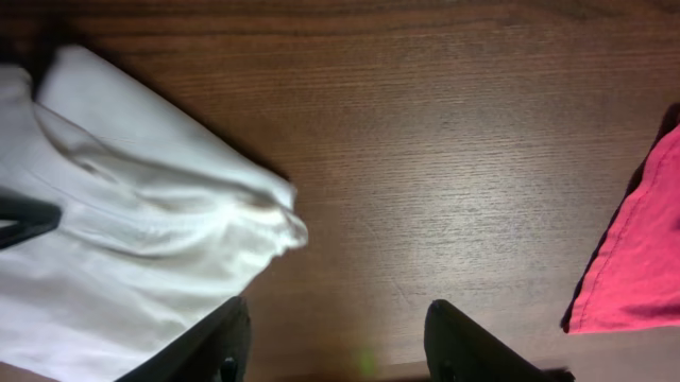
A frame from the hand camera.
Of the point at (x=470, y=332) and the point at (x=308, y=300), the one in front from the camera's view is the point at (x=470, y=332).
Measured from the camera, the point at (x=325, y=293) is 27 centimetres away.
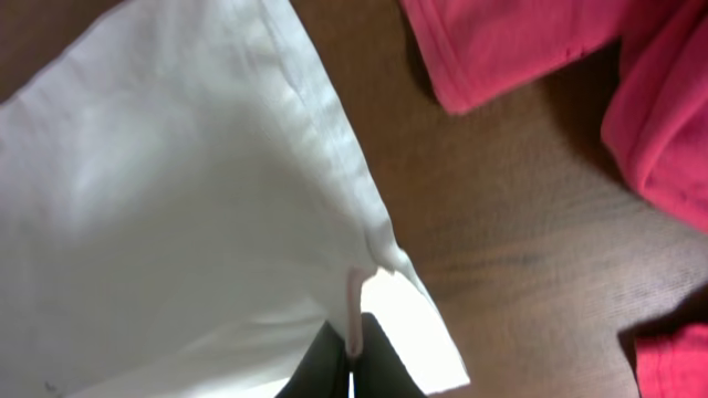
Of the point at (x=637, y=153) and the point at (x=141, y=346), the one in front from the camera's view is the point at (x=637, y=153).
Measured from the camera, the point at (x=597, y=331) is 19 centimetres away.
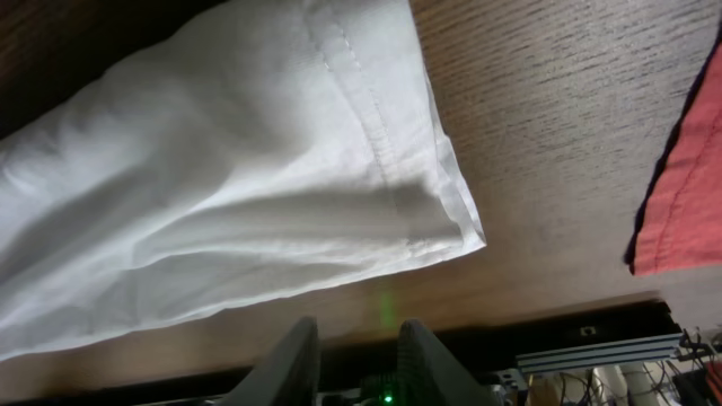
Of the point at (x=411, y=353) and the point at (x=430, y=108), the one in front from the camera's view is the point at (x=411, y=353).
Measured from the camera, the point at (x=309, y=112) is 11 centimetres away.
